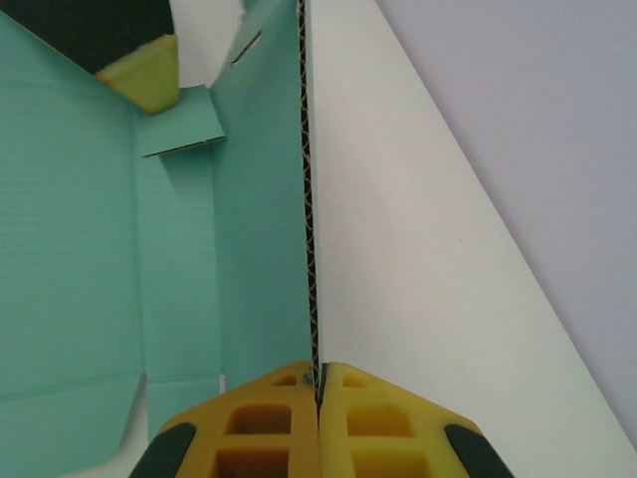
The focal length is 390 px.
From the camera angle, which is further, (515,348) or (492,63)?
(492,63)

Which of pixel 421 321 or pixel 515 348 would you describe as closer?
pixel 421 321

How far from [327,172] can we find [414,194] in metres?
0.11

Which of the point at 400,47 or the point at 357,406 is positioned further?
the point at 400,47

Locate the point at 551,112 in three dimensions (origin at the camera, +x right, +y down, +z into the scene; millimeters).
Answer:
(261, -143, 435)

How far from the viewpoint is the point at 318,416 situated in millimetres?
67

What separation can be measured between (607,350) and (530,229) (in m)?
0.16

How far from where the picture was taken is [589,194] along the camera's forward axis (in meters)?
0.42

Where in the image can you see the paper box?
(259, 249)

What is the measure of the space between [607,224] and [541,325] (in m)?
0.13

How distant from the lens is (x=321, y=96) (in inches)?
15.87

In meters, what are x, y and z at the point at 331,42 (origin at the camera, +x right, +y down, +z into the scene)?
(0.013, -0.231, 0.456)

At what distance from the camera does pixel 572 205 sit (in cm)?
44.0

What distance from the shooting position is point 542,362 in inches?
16.74

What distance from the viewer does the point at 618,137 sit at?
39.5 centimetres

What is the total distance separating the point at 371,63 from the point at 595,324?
0.41 metres

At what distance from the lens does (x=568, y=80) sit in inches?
16.36

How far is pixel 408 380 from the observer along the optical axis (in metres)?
0.31
